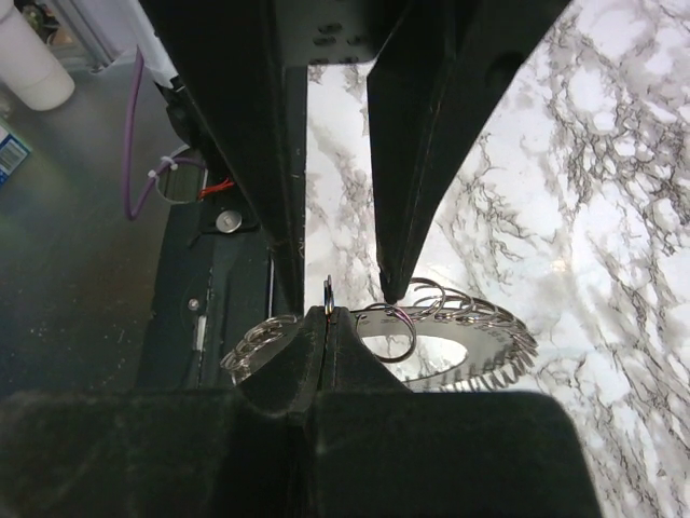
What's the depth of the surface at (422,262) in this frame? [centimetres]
42.7 cm
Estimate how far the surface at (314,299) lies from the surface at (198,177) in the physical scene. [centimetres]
23.1 cm
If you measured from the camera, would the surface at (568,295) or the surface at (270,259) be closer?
The surface at (568,295)
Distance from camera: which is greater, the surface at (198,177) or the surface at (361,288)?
The surface at (198,177)
